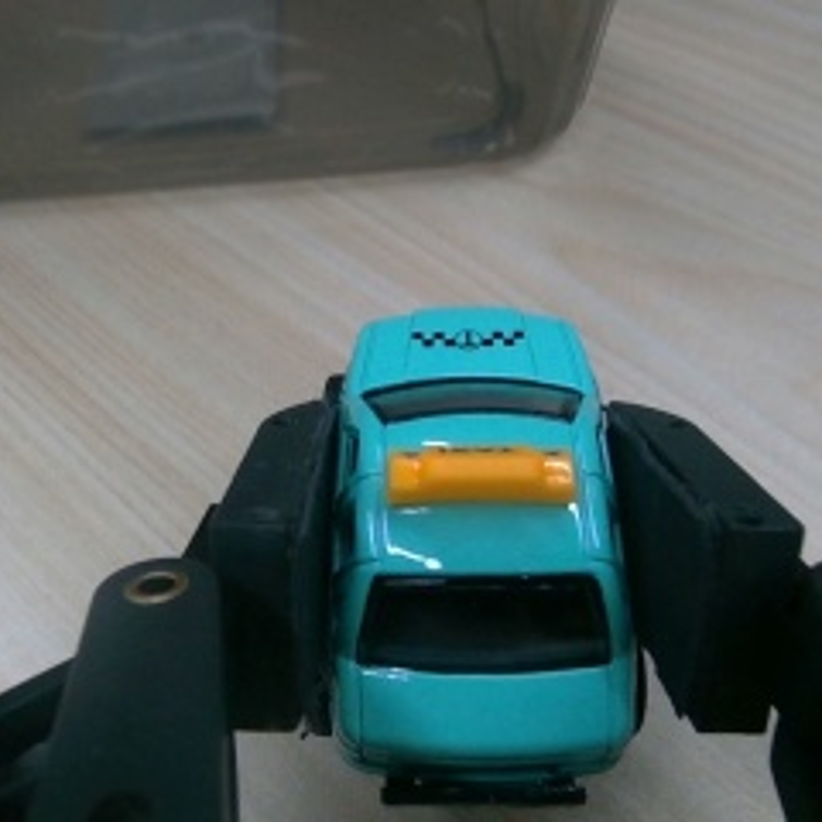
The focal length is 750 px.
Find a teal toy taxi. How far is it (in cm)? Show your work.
Position in the image: (484, 652)
Edges: (333, 559), (617, 551)
Span in pixels = sqrt((617 - 333)^2 + (559 - 551)^2) = 284 px
Real span: about 3.2 cm
Distance from the camera = focal length * real span / span in pixels = 750 * 3.2 / 284 = 8.5 cm
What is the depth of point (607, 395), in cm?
14.6
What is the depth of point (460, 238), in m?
0.17
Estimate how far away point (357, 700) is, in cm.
7.9
